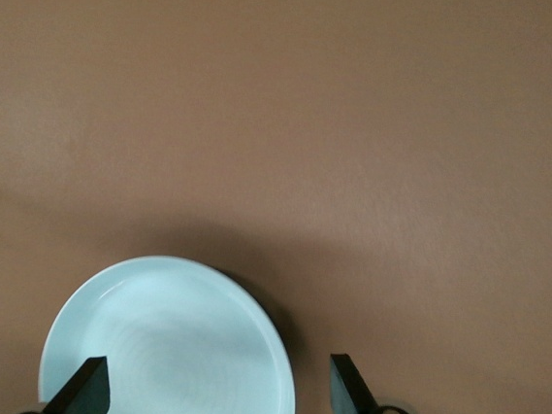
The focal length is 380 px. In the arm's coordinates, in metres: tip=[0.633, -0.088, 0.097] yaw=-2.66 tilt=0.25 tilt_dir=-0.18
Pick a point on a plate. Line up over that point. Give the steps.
Plate: pixel (201, 378)
Going straight down, the gripper lands at: (252, 319)
Error right in the image ≈ -0.039 m
Error up in the image ≈ -0.045 m
Image right, in the arm's axes = (cos(yaw), sin(yaw)) = (cos(-2.66), sin(-2.66)) = (-0.886, -0.463)
Image up, in the arm's axes = (-sin(yaw), cos(yaw)) = (0.463, -0.886)
Move = error right * image right + error up * image up = -0.039 * (-0.886, -0.463) + (-0.045) * (0.463, -0.886) = (0.014, 0.058) m
New position = tip + move = (0.633, -0.088) + (0.014, 0.058) = (0.647, -0.030) m
Distance to move = sqrt(0.014^2 + 0.058^2) = 0.060 m
Lined up before moving (within 0.02 m)? 0.060 >= 0.02, so no
